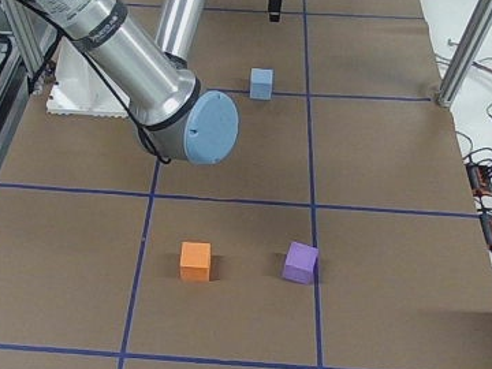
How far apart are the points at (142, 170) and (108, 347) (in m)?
0.47
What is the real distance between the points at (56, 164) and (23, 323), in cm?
43.5
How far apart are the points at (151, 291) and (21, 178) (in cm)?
47.2
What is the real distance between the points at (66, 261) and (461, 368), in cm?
86.1
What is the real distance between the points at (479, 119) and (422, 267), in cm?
67.8
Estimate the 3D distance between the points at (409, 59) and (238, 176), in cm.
71.7
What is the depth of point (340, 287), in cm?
111.0
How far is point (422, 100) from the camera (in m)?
1.44
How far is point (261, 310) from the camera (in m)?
1.08
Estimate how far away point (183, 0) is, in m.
0.93
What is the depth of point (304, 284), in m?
1.11
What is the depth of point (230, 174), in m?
1.29
